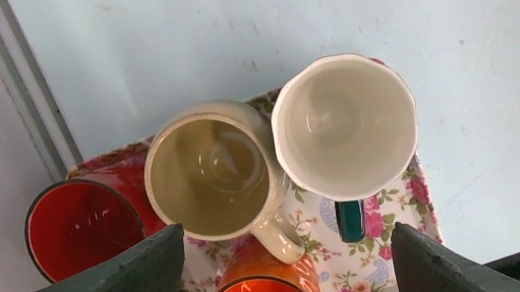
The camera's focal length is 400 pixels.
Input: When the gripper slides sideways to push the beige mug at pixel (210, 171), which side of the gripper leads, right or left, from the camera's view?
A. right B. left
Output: B. left
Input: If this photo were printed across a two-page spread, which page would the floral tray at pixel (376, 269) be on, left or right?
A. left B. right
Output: B. right
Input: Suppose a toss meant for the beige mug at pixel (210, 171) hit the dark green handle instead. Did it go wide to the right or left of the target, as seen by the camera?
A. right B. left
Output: A. right
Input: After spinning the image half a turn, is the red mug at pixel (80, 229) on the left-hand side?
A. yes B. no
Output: B. no
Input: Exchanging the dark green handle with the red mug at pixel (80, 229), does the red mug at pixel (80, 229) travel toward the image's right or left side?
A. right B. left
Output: A. right
